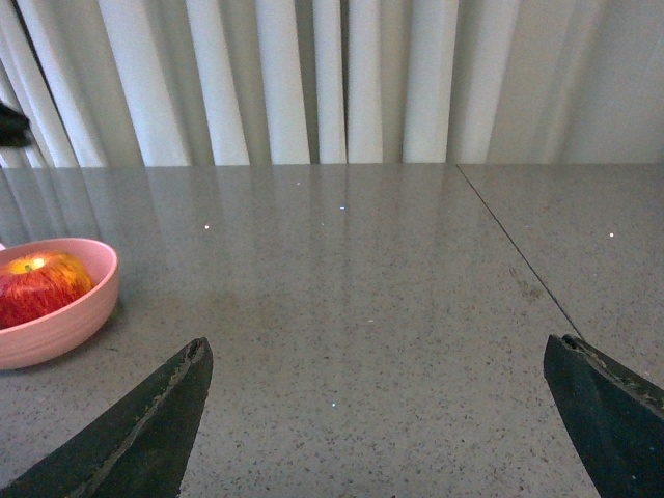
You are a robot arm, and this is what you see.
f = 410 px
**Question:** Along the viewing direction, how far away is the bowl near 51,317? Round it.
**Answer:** 27 cm

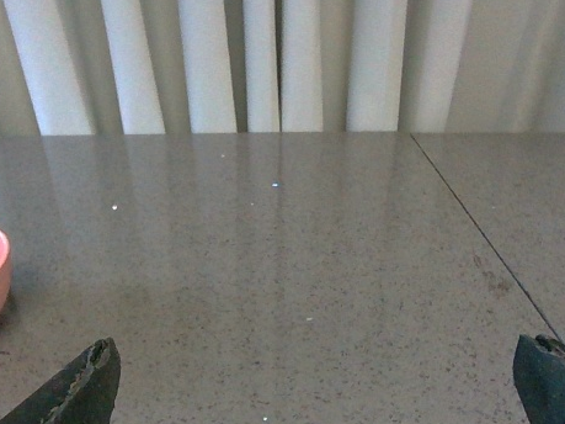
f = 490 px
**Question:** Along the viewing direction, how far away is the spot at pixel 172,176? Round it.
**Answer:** 58 cm

